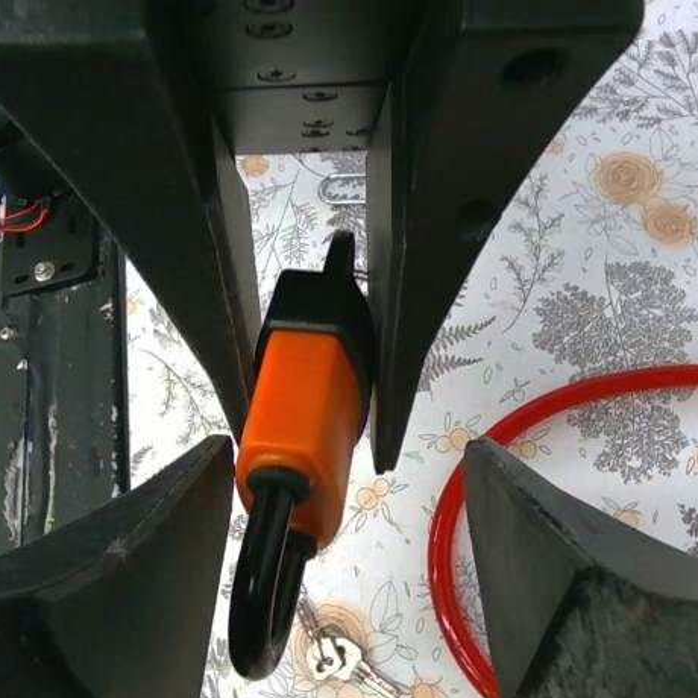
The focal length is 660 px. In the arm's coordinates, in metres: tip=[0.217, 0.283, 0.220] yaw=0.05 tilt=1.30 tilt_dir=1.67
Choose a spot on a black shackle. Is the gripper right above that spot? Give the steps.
Black shackle: pixel (269, 594)
Where the gripper would land: (348, 452)
Gap right in the picture ≈ -0.007 m
Gap up in the picture ≈ -0.034 m
Picture right, in the arm's axes = (cos(yaw), sin(yaw)) = (cos(0.05), sin(0.05)) = (0.999, 0.050)
Picture up, in the arm's axes = (-sin(yaw), cos(yaw)) = (-0.050, 0.999)
Move = gap right × picture right + gap up × picture up = -0.007 × (0.999, 0.050) + (-0.034) × (-0.050, 0.999) = (-0.005, -0.034) m
Goal = tip + move = (0.217, 0.283) + (-0.005, -0.034) = (0.212, 0.249) m
Distance to move = √((-0.005)² + (-0.034)²) = 0.034 m
Lined up (within 0.02 m)? 0.034 ≥ 0.02, so no
